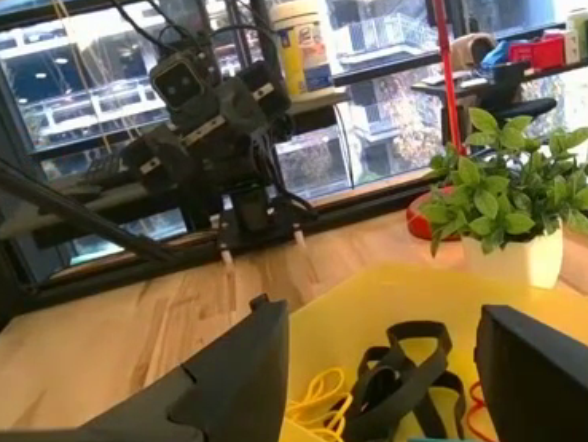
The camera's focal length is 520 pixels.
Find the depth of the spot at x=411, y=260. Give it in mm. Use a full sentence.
From the lens, the spot at x=411, y=260 is about 605 mm away.
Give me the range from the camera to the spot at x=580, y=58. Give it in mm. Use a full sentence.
The photo places the spot at x=580, y=58 at a depth of 2705 mm.
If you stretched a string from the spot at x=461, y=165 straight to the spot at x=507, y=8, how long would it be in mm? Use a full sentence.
The 3D distance between the spot at x=461, y=165 and the spot at x=507, y=8 comes to 3238 mm.
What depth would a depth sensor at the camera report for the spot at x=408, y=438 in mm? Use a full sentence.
From the viewpoint of this photo, the spot at x=408, y=438 is 328 mm away.
